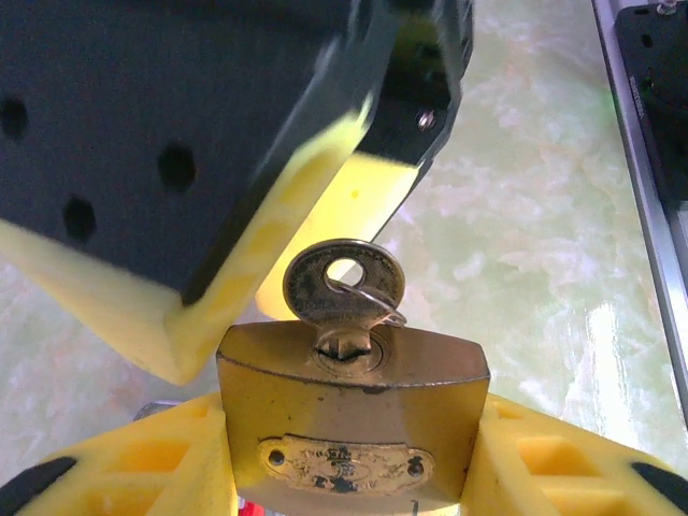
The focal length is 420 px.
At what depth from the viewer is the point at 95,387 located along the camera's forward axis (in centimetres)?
30.3

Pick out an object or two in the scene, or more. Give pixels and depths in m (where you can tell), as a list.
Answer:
- key (344, 282)
- brass padlock (355, 398): 0.070 m

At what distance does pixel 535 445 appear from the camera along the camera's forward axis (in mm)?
68

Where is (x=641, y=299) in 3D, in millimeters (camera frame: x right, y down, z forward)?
(183, 26, 258)

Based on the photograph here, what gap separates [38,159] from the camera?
6.0cm

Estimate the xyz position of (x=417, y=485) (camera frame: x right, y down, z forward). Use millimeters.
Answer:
(14, 42, 78)

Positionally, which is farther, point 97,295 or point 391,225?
point 391,225

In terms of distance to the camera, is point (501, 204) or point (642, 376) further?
point (501, 204)

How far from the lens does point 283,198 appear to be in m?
0.064

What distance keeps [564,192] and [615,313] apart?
0.092 metres

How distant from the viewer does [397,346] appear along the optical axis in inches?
3.08

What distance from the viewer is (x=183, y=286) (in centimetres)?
6.0

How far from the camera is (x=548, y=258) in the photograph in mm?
281

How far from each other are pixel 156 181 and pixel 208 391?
256 millimetres

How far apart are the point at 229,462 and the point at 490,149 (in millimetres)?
312

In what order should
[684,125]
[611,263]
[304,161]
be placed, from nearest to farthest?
[304,161] → [611,263] → [684,125]

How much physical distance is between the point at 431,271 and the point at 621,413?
0.136 metres

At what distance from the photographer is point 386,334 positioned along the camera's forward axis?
80mm
